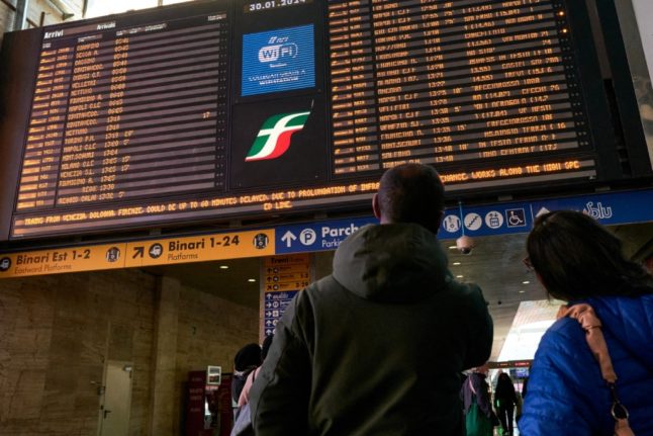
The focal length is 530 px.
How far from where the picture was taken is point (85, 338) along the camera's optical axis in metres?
9.41

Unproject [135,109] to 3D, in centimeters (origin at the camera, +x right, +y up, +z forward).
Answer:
(-228, 129, 629)

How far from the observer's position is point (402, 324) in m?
1.32

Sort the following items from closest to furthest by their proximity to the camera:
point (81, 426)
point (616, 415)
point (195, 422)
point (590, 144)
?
point (616, 415)
point (590, 144)
point (81, 426)
point (195, 422)

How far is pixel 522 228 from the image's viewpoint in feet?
17.4

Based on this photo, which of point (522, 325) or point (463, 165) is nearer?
point (463, 165)

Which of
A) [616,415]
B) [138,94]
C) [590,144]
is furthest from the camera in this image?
[138,94]

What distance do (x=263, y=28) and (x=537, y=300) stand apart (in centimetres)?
1121

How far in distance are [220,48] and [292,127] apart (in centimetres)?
149

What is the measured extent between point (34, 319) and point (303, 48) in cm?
610

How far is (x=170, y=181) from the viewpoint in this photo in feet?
19.4

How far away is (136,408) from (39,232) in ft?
18.3

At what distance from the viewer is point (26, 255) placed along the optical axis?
21.4ft

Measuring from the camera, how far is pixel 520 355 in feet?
84.6

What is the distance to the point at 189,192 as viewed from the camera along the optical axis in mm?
5832

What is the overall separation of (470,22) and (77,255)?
5.26 m

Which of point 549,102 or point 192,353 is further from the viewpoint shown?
point 192,353

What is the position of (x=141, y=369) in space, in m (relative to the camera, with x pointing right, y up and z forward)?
(-3.76, -3.08, 10.67)

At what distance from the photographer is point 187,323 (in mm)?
12188

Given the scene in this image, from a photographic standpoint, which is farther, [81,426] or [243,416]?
[81,426]

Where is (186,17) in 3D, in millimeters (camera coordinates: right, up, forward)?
(-1753, 2507, 6586)

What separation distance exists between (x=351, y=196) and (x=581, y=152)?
7.46ft

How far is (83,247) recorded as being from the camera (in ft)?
20.8
